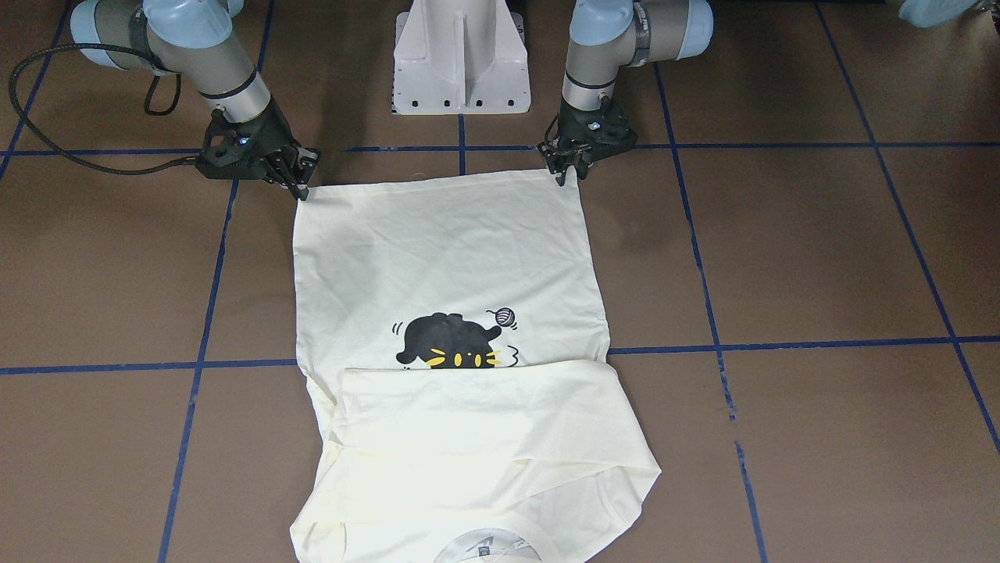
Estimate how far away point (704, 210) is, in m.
0.967
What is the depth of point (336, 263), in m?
0.888
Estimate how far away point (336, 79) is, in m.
1.059
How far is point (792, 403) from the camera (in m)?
0.825
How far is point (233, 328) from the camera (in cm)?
83.9
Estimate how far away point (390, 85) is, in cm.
105.3
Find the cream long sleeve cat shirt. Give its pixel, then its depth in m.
(470, 404), 0.799 m
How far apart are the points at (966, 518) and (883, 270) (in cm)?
39.2
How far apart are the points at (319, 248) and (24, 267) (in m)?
0.458
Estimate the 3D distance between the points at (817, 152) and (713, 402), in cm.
56.2
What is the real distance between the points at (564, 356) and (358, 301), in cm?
33.8
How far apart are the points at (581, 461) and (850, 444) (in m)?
0.412
